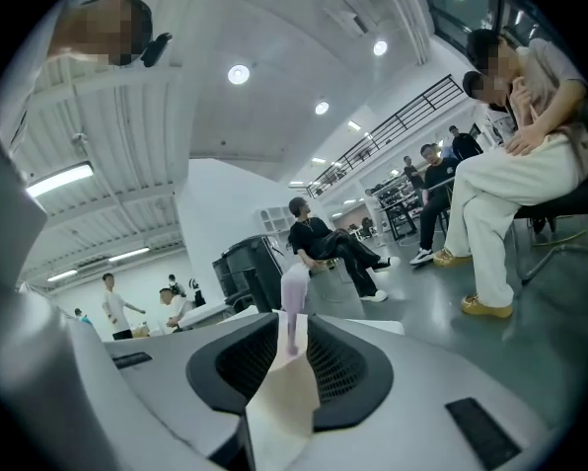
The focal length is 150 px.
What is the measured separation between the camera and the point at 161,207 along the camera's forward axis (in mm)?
2439

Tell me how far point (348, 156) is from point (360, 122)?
1749 mm

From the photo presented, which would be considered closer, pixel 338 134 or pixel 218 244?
pixel 218 244

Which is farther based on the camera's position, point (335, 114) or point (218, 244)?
point (335, 114)

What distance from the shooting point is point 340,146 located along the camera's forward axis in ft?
21.22

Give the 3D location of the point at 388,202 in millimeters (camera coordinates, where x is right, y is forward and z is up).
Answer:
(3381, 4775, 1182)

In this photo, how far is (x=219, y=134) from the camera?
14.397ft

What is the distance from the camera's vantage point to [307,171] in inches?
279.47

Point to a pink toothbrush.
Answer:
(294, 285)

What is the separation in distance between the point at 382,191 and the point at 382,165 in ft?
3.06

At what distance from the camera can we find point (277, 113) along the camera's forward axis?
177.90 inches

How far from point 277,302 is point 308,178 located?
21.668 ft

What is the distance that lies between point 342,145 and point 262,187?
5.26 m

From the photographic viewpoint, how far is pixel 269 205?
11.364 feet

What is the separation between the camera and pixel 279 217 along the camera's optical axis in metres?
3.43

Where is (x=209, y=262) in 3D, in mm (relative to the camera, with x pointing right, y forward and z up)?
(-1080, 1750, -339)

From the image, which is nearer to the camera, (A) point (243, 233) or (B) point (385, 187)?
(A) point (243, 233)

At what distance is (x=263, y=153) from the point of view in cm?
637.5
